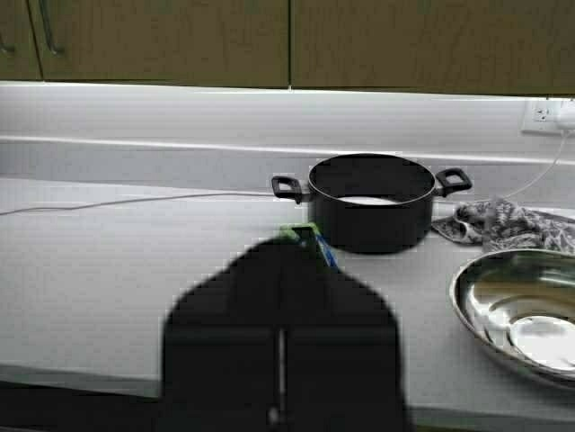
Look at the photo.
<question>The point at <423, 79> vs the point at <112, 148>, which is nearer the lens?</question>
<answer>point at <423, 79></answer>
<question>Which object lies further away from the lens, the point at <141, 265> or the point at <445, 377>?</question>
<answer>point at <141, 265></answer>
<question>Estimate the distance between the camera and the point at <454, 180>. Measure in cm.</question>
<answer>116.3</answer>
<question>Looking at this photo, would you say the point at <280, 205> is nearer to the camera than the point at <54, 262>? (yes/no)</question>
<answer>No</answer>
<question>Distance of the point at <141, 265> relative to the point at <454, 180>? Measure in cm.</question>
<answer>61.2</answer>
